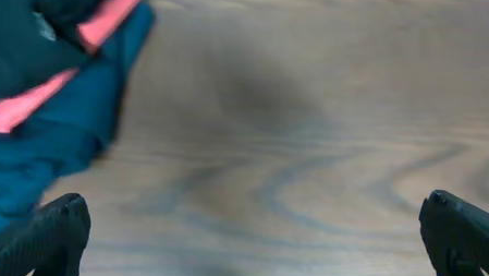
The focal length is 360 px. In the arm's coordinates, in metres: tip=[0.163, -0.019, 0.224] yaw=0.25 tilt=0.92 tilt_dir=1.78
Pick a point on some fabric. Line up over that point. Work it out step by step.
Fabric: pixel (0, 117)
Spot straight below the gripper: (239, 245)
Error right in the image: about -0.185 m
Error up in the image: about 0.083 m
Image right, in the arm's axes = (cos(yaw), sin(yaw)) = (cos(0.25), sin(0.25)) = (0.969, 0.247)
Image up, in the arm's axes = (-sin(yaw), cos(yaw)) = (-0.247, 0.969)
Move = error right * image right + error up * image up = -0.185 * (0.969, 0.247) + 0.083 * (-0.247, 0.969) = (-0.200, 0.035) m
Target = tip + move = (0.163, -0.019) + (-0.200, 0.035) = (-0.037, 0.016) m
Distance to move = sqrt((-0.200)^2 + 0.035^2) = 0.203 m
Lined up already (within 0.02 m)? 0.203 >= 0.02, so no
